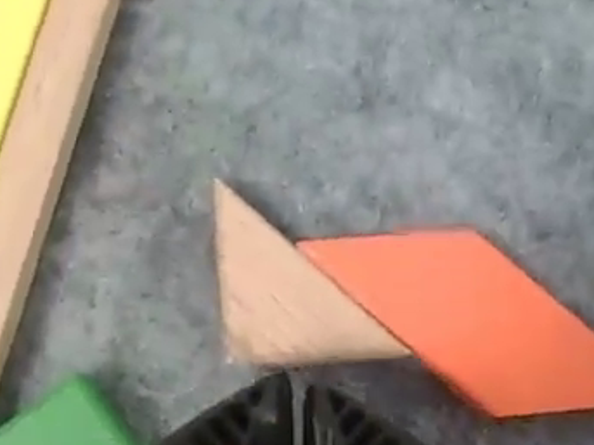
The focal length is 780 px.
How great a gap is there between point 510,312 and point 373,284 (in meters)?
0.026

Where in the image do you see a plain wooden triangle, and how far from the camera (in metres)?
[267, 303], 0.139 metres

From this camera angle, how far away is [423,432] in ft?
0.472

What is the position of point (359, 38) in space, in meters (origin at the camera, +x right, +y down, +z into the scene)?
(0.013, -0.037, 0.161)

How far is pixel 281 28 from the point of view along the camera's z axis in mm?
160

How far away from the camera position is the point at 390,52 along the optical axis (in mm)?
161

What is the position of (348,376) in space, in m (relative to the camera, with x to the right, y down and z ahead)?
(0.010, 0.029, 0.145)

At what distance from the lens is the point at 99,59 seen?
0.149m

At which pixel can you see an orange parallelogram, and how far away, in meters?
[477, 321], 0.142 meters

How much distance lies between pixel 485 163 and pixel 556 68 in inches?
1.05

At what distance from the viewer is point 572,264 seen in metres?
0.155

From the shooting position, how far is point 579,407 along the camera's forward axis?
14.0 cm

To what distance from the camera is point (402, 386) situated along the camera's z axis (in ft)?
0.477

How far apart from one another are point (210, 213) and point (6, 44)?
0.048m

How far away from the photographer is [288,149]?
15.5 cm

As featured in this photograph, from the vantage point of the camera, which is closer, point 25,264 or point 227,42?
point 25,264

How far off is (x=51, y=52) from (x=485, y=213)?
0.087 m
